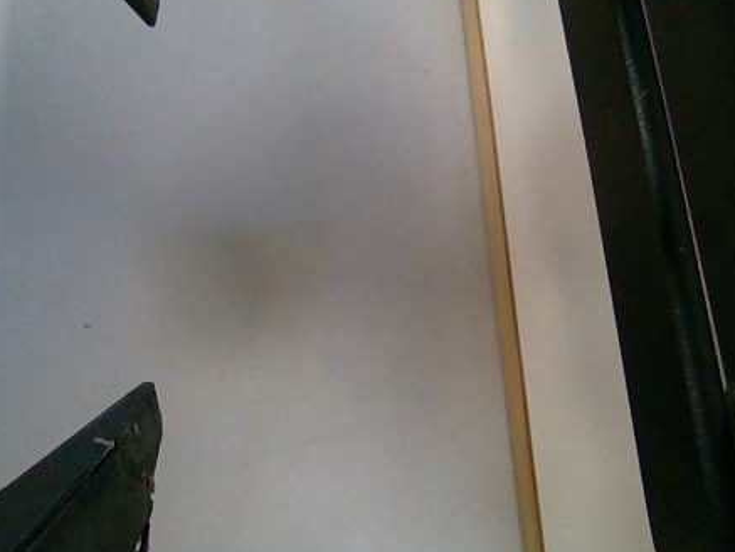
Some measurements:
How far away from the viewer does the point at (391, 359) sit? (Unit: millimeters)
I'd say 256 mm.
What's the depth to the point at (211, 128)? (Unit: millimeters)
Around 252 mm.
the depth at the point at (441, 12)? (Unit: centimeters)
Maybe 30.4 cm.
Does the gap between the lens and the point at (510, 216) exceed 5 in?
yes
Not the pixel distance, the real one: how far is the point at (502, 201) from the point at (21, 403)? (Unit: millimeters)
Straight line: 190 mm.
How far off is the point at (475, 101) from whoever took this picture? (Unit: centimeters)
Close to 29.5 cm.
